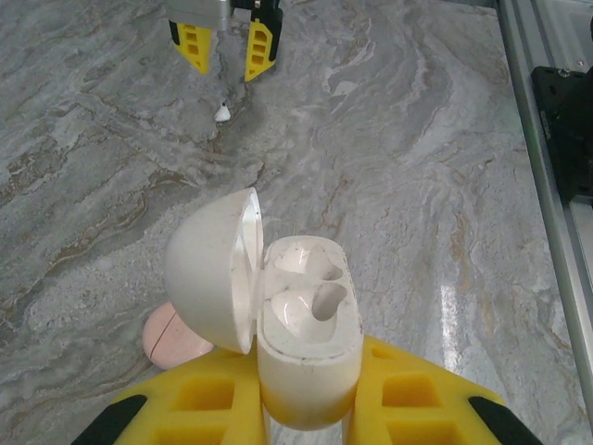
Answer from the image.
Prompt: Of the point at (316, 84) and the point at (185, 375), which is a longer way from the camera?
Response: When the point at (316, 84) and the point at (185, 375) are compared by camera distance, the farther is the point at (316, 84).

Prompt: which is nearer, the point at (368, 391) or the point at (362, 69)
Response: Of the point at (368, 391) and the point at (362, 69), nearest the camera position is the point at (368, 391).

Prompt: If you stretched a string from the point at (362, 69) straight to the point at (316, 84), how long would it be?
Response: From the point at (362, 69) to the point at (316, 84) it is 0.065 m.

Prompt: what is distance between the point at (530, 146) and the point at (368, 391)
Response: Between the point at (530, 146) and the point at (368, 391), the distance is 0.417 m.

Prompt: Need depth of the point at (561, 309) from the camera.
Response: In camera coordinates, the point at (561, 309) has a depth of 0.293 m.

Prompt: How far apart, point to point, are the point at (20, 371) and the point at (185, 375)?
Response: distance from the point at (20, 371) to the point at (185, 375) is roughly 0.257 m

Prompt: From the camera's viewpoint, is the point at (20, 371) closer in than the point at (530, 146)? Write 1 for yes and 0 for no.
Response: 1

